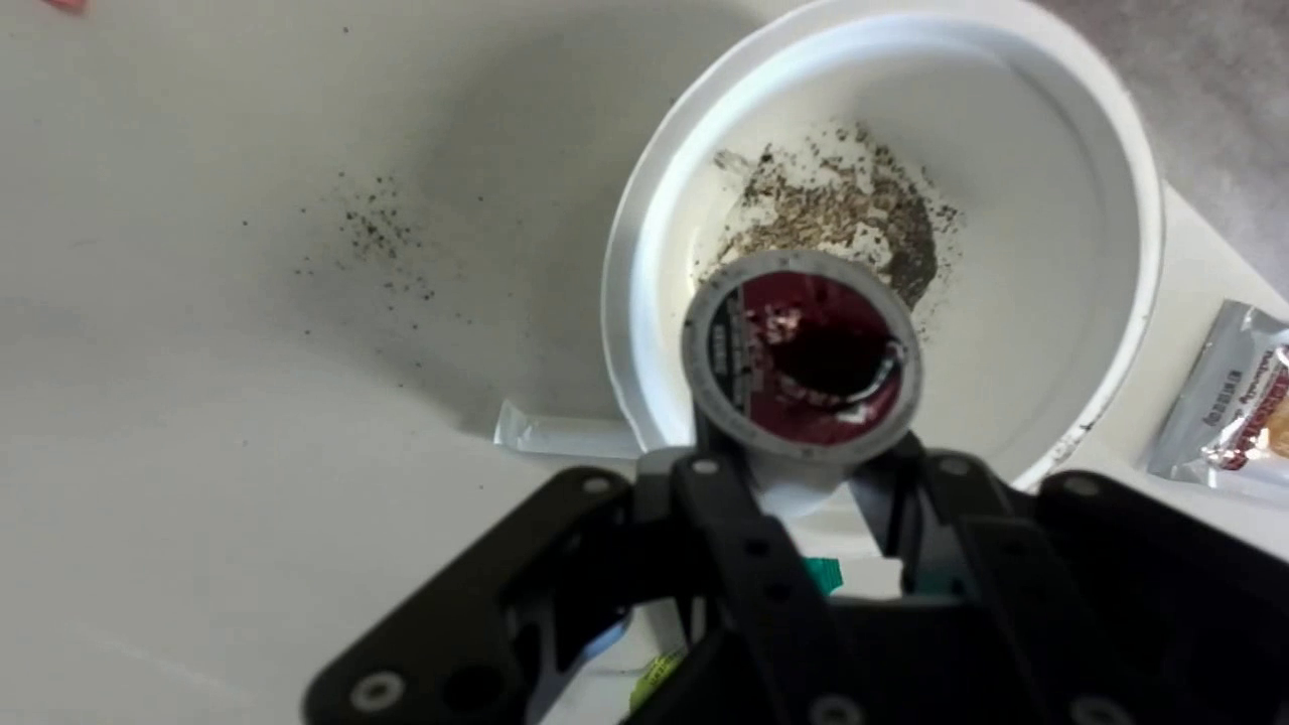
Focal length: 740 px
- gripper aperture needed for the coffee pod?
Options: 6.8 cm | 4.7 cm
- 4.7 cm
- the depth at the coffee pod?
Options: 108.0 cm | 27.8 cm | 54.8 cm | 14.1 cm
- 14.1 cm
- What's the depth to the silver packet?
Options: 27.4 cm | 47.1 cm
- 27.4 cm
